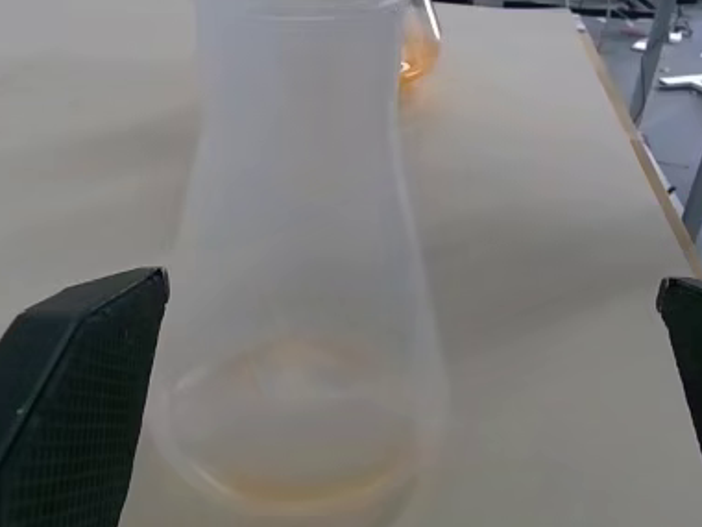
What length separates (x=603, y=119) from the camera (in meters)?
0.433

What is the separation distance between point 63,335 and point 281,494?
124 millimetres

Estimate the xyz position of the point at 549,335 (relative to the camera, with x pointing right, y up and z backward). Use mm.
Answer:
(68, -24, -247)

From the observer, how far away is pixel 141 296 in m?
0.091

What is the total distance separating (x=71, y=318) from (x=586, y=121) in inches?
16.01

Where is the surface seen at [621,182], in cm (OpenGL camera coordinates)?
(13.6, 4.1, -36.3)

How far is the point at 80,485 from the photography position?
7.1 centimetres

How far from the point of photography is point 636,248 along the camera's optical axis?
0.310 meters

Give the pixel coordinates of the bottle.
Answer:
(302, 230)

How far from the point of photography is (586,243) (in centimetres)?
31.2

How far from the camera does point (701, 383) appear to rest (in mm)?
90

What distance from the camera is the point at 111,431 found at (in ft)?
0.258

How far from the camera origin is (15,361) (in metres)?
0.068
